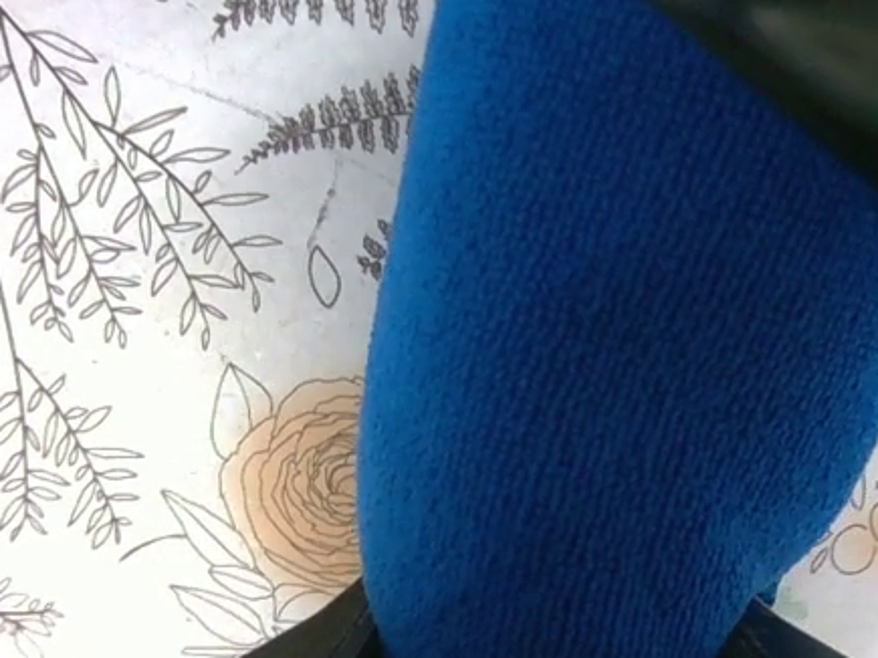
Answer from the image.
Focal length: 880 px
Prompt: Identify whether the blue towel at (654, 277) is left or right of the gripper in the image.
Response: right

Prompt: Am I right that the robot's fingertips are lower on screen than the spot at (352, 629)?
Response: no

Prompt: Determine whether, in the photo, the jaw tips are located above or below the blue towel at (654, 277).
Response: below

